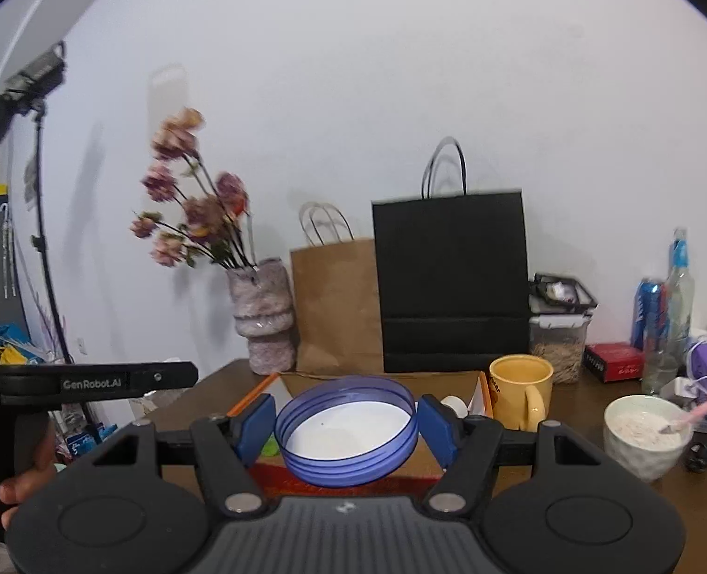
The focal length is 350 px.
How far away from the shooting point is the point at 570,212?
0.543m

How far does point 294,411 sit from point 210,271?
826mm

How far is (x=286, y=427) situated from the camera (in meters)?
0.137

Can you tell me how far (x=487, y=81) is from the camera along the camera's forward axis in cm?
54.5

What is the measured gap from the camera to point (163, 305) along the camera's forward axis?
99.2 centimetres

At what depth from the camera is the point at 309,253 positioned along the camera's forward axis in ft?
2.331

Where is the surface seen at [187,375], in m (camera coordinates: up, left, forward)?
(-0.052, 0.102, 0.190)

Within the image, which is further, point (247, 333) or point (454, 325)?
point (247, 333)

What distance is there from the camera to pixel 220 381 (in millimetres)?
726

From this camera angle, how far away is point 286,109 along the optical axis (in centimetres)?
70.6

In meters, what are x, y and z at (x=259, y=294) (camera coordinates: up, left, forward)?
(-0.014, 0.191, 0.690)

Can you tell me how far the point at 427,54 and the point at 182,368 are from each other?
27.25 inches

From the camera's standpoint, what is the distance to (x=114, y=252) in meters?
1.055

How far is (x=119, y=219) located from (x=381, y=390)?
4.042ft

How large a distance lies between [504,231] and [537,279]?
0.111 m

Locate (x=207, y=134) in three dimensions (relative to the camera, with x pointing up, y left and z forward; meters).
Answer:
(0.413, 0.380, 0.798)

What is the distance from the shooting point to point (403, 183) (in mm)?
651

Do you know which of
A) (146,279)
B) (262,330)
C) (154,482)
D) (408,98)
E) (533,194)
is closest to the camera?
(154,482)

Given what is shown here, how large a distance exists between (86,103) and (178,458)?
1673mm

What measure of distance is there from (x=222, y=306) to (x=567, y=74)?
98.2 cm

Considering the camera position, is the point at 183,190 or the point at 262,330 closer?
the point at 262,330

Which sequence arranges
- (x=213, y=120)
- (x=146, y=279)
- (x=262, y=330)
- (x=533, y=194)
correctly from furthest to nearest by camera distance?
(x=146, y=279)
(x=213, y=120)
(x=262, y=330)
(x=533, y=194)

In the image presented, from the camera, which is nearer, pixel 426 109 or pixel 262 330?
pixel 426 109
